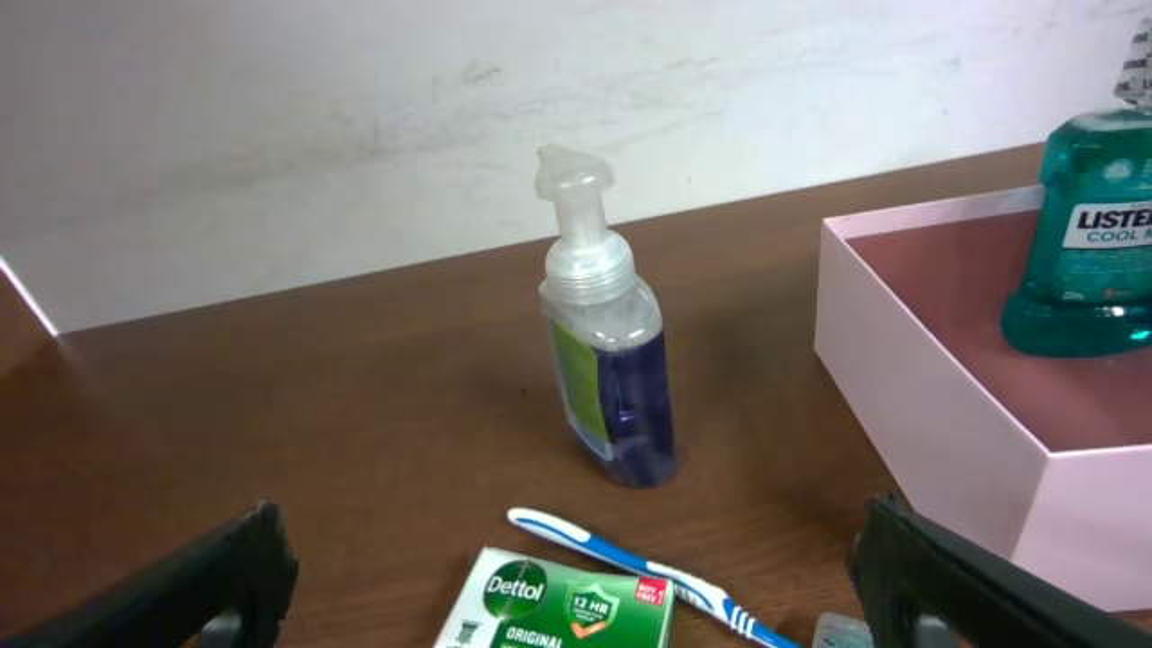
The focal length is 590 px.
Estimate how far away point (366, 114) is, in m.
0.550
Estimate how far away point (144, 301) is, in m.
0.632
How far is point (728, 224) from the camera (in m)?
0.580
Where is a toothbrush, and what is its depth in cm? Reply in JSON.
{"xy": [710, 600], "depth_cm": 24.4}
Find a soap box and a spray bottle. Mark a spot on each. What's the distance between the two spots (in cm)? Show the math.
Soap box: at (533, 603), depth ≈ 23.5 cm
Spray bottle: at (602, 308), depth ≈ 26.0 cm
Difference across the image ≈ 12.3 cm
Depth difference = 26.0 - 23.5 = 2.5 cm
Total distance = √(difference across the image² + depth difference²) = √(12.3² + 2.5²) = 12.6 cm
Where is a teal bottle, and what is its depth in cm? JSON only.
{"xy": [1077, 312], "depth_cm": 32.2}
